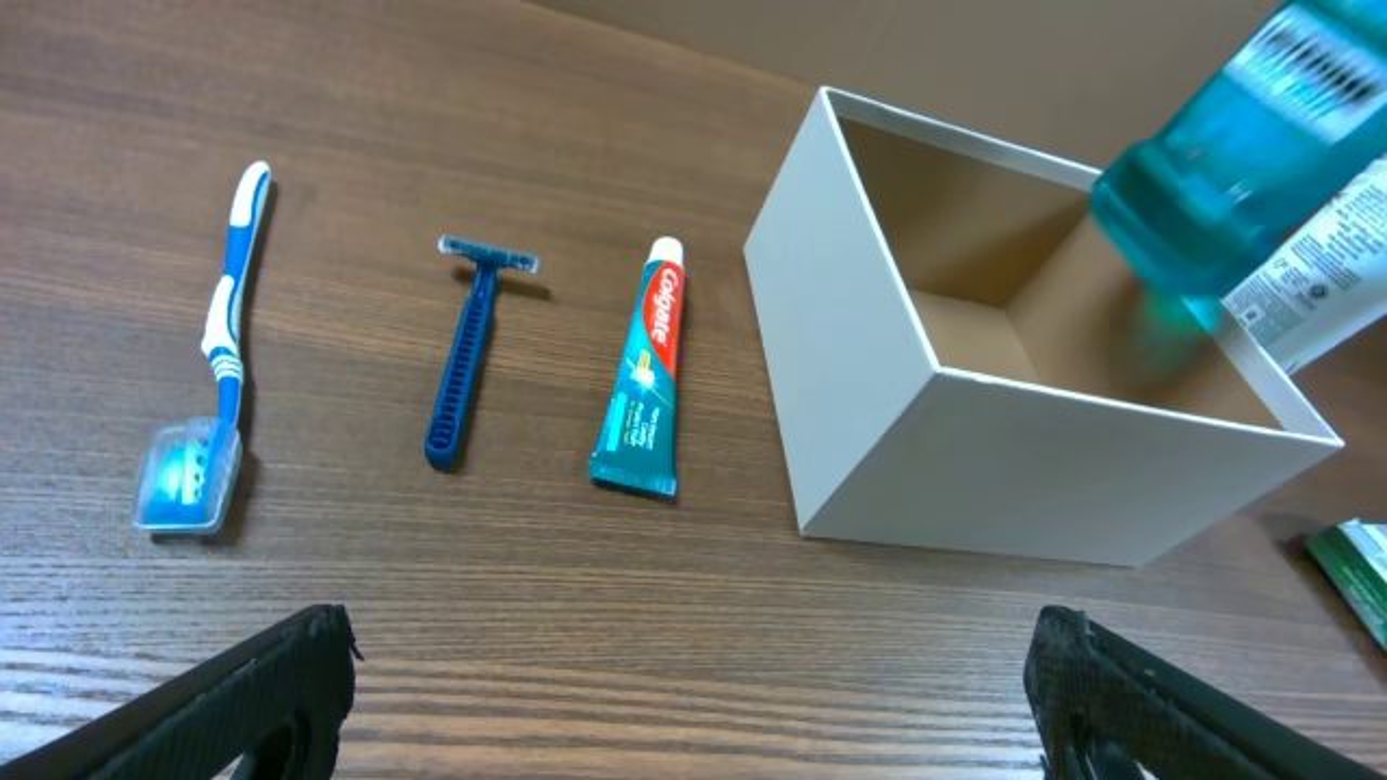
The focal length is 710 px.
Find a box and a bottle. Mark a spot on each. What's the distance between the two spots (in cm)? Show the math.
Box: at (980, 436), depth ~ 24.0 cm
Bottle: at (1210, 191), depth ~ 28.1 cm
Difference in the image plane ~ 14.6 cm
Depth difference = 28.1 - 24.0 = 4.1 cm
Straight-line distance = sqrt(difference in the image plane**2 + depth difference**2) = sqrt(14.6**2 + 4.1**2) = 15.2 cm
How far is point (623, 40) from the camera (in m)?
0.540
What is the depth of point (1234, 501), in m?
0.292
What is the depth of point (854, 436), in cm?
25.3
